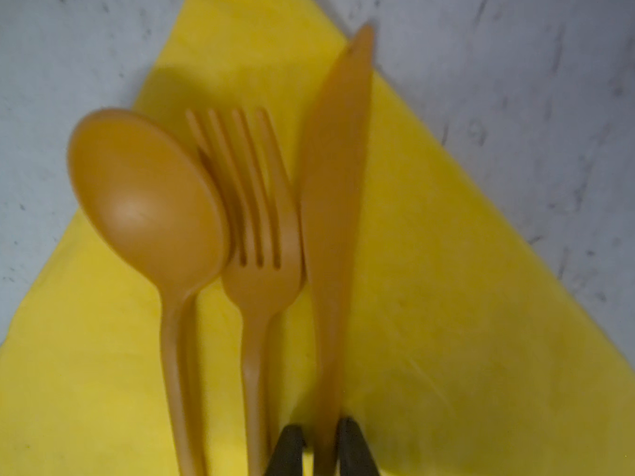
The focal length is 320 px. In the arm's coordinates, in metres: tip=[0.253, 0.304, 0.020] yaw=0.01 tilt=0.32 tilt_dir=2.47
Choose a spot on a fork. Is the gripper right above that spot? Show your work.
Fork: pixel (258, 260)
Going straight down, the gripper lands at: (313, 439)
Offset right in the image ≈ -0.013 m
Offset up in the image ≈ 0.052 m
Image right, in the arm's axes = (cos(yaw), sin(yaw)) = (cos(0.01), sin(0.01)) = (1.000, 0.010)
Image up, in the arm's axes = (-sin(yaw), cos(yaw)) = (-0.010, 1.000)
Move = offset right × image right + offset up × image up = -0.013 × (1.000, 0.010) + 0.052 × (-0.010, 1.000) = (-0.014, 0.052) m
Goal = tip + move = (0.253, 0.304) + (-0.014, 0.052) = (0.239, 0.356) m
Distance to move = √((-0.014)² + 0.052²) = 0.054 m
Lined up (within 0.02 m)? 0.054 ≥ 0.02, so no
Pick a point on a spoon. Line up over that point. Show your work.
Spoon: pixel (146, 201)
Going straight down, the gripper lands at: (313, 439)
Offset right in the image ≈ -0.038 m
Offset up in the image ≈ 0.066 m
Image right, in the arm's axes = (cos(yaw), sin(yaw)) = (cos(0.01), sin(0.01)) = (1.000, 0.010)
Image up, in the arm's axes = (-sin(yaw), cos(yaw)) = (-0.010, 1.000)
Move = offset right × image right + offset up × image up = -0.038 × (1.000, 0.010) + 0.066 × (-0.010, 1.000) = (-0.039, 0.066) m
Goal = tip + move = (0.253, 0.304) + (-0.039, 0.066) = (0.214, 0.370) m
Distance to move = √((-0.039)² + 0.066²) = 0.077 m
Lined up before the move (within 0.02 m)? 0.077 ≥ 0.02, so no
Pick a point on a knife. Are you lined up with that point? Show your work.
Knife: pixel (335, 182)
Going straight down, the gripper lands at: (313, 439)
Offset right in the image ≈ 0.006 m
Offset up in the image ≈ 0.070 m
Image right, in the arm's axes = (cos(yaw), sin(yaw)) = (cos(0.01), sin(0.01)) = (1.000, 0.010)
Image up, in the arm's axes = (-sin(yaw), cos(yaw)) = (-0.010, 1.000)
Move = offset right × image right + offset up × image up = 0.006 × (1.000, 0.010) + 0.070 × (-0.010, 1.000) = (0.005, 0.070) m
Goal = tip + move = (0.253, 0.304) + (0.005, 0.070) = (0.258, 0.374) m
Distance to move = √(0.005² + 0.070²) = 0.070 m
Lined up (within 0.02 m)? 0.070 ≥ 0.02, so no
